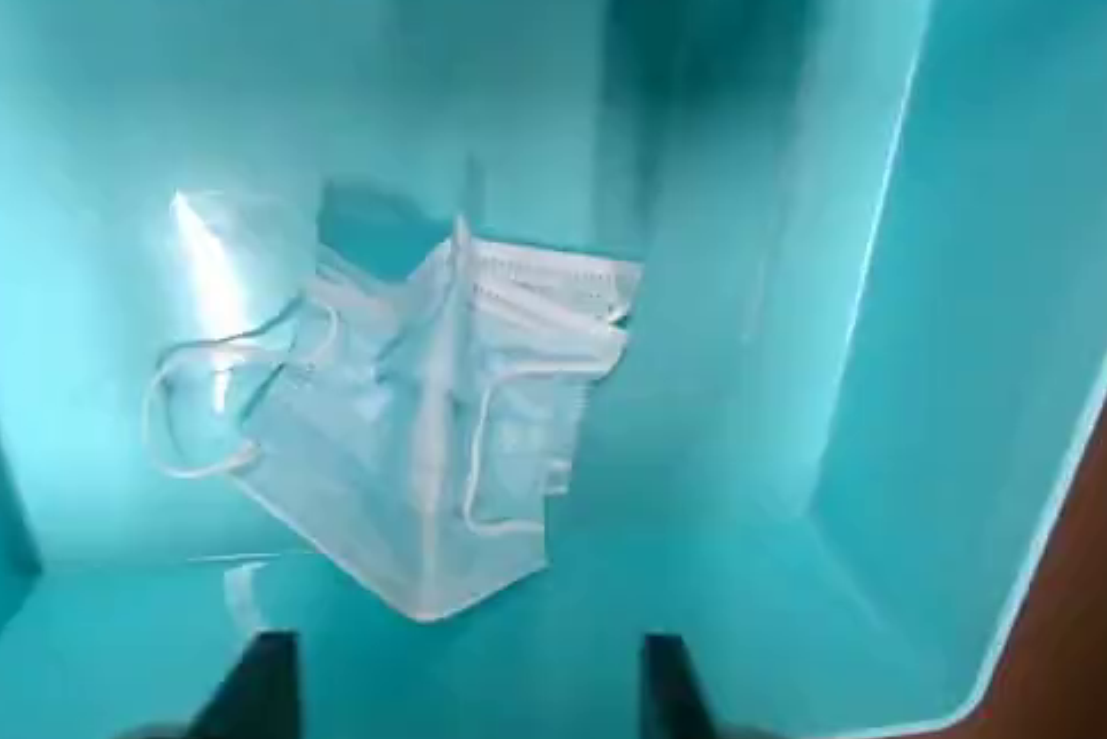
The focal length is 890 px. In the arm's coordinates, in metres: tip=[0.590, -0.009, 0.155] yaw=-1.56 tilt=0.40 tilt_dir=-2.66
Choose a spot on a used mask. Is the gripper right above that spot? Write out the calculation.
Used mask: pixel (437, 403)
Going straight down, the gripper lands at: (421, 376)
Gap right in the picture ≈ 0.003 m
Gap up in the picture ≈ -0.006 m
Picture right, in the arm's axes = (cos(yaw), sin(yaw)) = (cos(-1.56), sin(-1.56)) = (0.011, -1.000)
Picture up, in the arm's axes = (-sin(yaw), cos(yaw)) = (1.000, 0.011)
Move = gap right · picture right + gap up · picture up = 0.003 · (0.011, -1.000) + (-0.006) · (1.000, 0.011) = (-0.006, -0.003) m
Target = tip + move = (0.590, -0.009) + (-0.006, -0.003) = (0.584, -0.012) m
Length of the move = √((-0.006)² + (-0.003)²) = 0.007 m
Lined up (within 0.02 m)? 0.007 < 0.02, so yes
